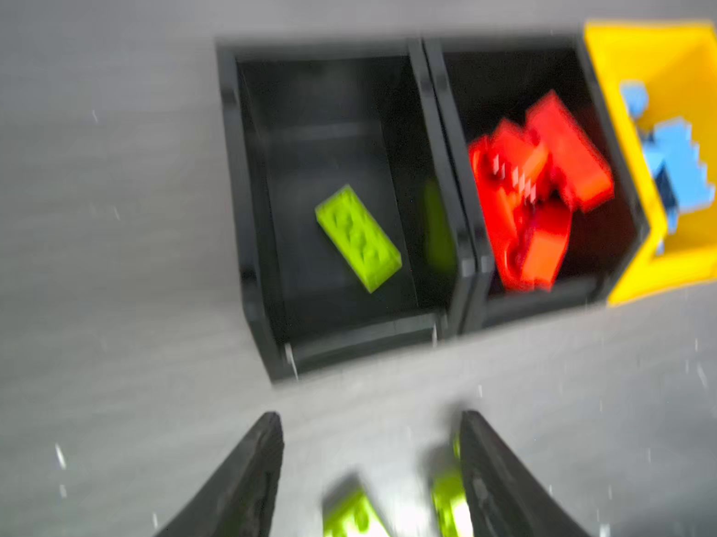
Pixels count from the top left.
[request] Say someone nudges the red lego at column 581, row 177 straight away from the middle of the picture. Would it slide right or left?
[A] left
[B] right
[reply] B
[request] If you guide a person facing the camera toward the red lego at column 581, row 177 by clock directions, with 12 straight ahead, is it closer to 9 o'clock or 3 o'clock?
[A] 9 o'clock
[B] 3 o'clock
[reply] A
